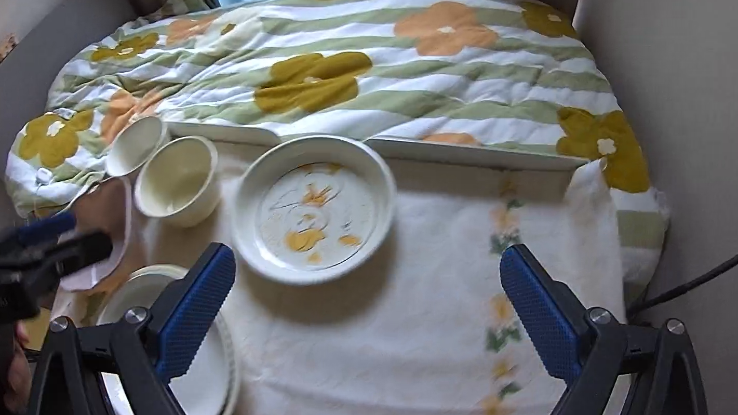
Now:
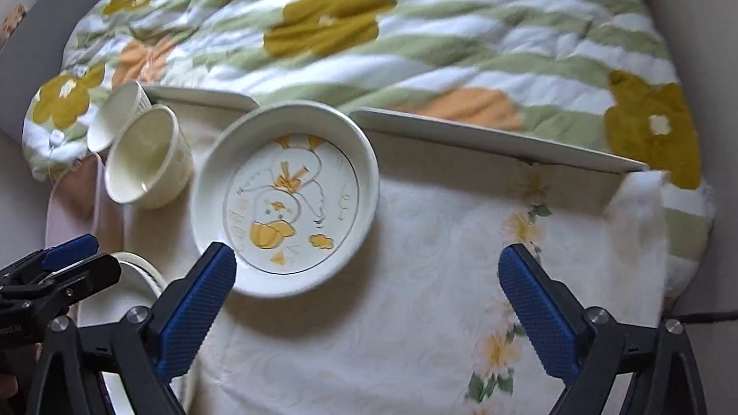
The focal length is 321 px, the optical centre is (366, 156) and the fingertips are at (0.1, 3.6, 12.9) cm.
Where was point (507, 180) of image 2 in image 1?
[487, 185]
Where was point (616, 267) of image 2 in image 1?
[578, 234]
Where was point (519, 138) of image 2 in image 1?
[494, 152]
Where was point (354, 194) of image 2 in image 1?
[372, 203]
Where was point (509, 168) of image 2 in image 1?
[487, 176]
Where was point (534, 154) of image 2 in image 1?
[505, 163]
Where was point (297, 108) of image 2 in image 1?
[319, 139]
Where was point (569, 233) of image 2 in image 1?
[539, 217]
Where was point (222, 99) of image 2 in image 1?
[244, 134]
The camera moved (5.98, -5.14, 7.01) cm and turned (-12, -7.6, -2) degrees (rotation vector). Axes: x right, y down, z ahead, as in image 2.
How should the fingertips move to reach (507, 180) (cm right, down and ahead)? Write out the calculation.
Same point in image 1: (487, 185)
Lens distortion: small
Without the rotation = (487, 185) rotated by (12, 7.6, 2) degrees = (539, 122)
Disparity in y = 122 - 180 = -58 px
Pixels from centre = 122 - 156 = -34 px
Depth = (focal length * move down - pixels from centre * move ahead) / disparity = (321 * (-5.14) - (-34) * 7.01) / (-58) = (-1649.94 - (-238.34)) / (-58) = -1411.6 / (-58) = 24.3 cm
Right of the camera ~ 11.6 cm
Down from the camera ~ 2.0 cm
Offset = (right, down, depth) - fingertips = (11.6, 2.0, 24.3) - (0.1, 3.6, 12.9) = (11.5, -1.6, 11.4) cm
Would the fingertips close on that exact spot? no
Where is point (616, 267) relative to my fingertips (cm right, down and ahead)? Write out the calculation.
Same point in image 1: (578, 234)
Lens distortion: too large to triangulate
Depth ~ 17.9 cm
Right of the camera ~ 19.3 cm
Down from the camera ~ 8.5 cm
Offset = (right, down, depth) - fingertips = (19.3, 8.5, 17.9) - (0.1, 3.6, 12.9) = (19.2, 4.9, 5.0) cm
Would the fingertips close on that exact spot? no
